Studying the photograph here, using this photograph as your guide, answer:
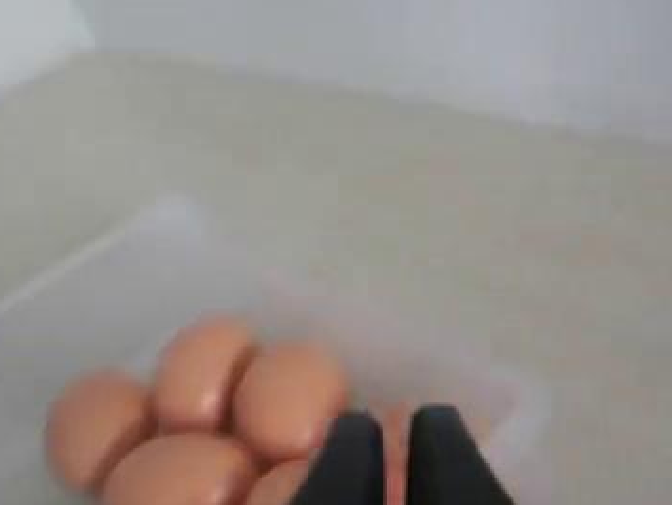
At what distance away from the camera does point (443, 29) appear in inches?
22.37

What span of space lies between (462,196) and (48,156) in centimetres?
38.4

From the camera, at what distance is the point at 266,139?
65.5 centimetres

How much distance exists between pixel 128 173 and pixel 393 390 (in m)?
0.387

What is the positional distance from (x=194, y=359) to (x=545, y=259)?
0.170m

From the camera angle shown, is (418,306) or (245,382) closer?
(245,382)

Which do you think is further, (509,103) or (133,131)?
(133,131)

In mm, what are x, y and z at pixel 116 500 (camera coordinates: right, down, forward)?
(-76, 86, 335)

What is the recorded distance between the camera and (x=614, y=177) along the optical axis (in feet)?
1.560

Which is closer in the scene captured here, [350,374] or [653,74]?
[350,374]

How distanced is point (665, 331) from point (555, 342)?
0.145 ft

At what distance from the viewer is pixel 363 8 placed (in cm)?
61.4

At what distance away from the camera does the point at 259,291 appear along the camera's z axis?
419 mm

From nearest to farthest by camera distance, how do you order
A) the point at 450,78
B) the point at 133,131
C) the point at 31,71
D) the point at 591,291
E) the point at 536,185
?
the point at 591,291
the point at 536,185
the point at 450,78
the point at 133,131
the point at 31,71

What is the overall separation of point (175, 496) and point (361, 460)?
234 millimetres

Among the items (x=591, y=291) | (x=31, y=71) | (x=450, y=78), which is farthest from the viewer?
(x=31, y=71)

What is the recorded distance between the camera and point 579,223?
452mm

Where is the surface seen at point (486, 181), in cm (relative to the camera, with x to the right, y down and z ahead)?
(8.3, -3.9, 51.2)

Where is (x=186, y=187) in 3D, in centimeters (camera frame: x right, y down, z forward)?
(-9.8, -4.3, 62.4)

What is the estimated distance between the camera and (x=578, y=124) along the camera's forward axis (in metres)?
0.531

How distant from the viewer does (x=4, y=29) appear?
87.8 centimetres

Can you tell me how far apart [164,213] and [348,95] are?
27.1cm

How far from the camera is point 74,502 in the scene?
1.289 feet
